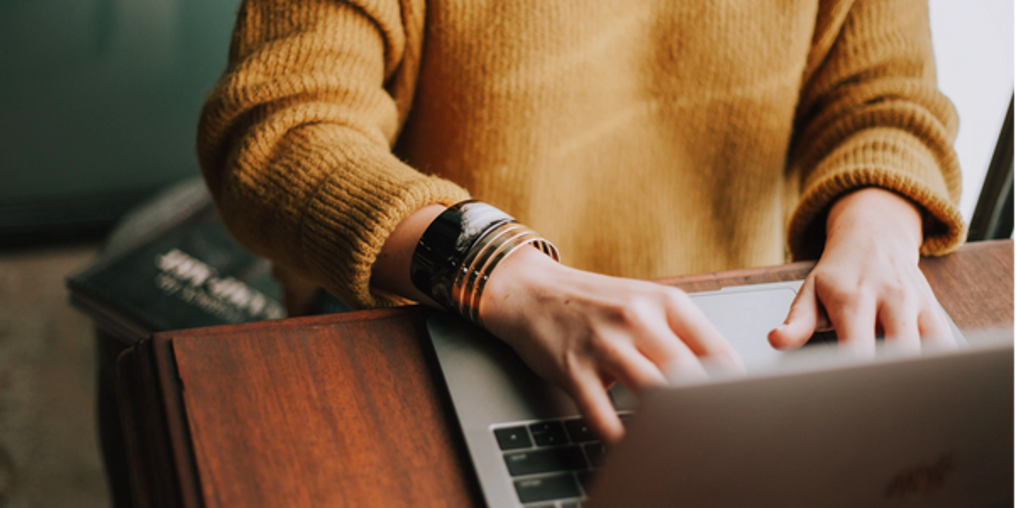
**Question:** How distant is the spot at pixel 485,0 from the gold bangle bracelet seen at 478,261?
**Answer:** 22.2 centimetres

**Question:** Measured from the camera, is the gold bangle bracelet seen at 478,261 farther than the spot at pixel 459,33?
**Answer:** no

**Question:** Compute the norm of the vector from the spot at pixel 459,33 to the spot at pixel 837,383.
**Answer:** 38.5 centimetres

